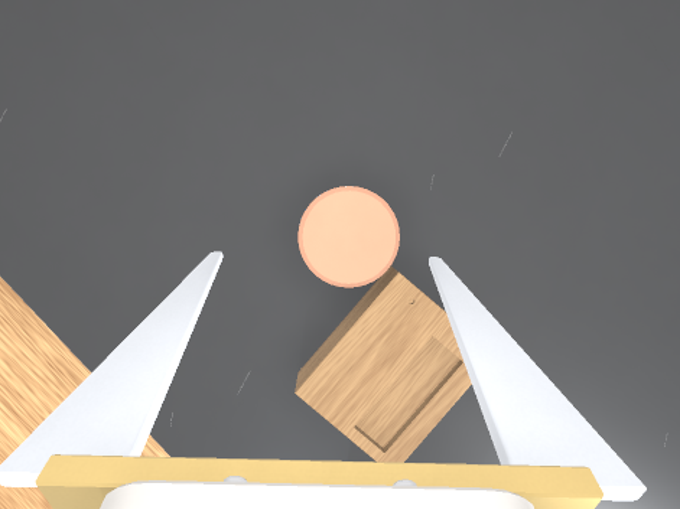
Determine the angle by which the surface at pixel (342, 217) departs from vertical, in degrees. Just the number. 90
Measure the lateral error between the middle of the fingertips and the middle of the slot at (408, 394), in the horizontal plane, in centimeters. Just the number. 15
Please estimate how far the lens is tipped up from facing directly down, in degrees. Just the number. 7
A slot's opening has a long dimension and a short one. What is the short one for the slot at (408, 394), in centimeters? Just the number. 3
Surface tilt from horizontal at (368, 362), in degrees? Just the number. 0
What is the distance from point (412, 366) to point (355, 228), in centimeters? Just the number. 12
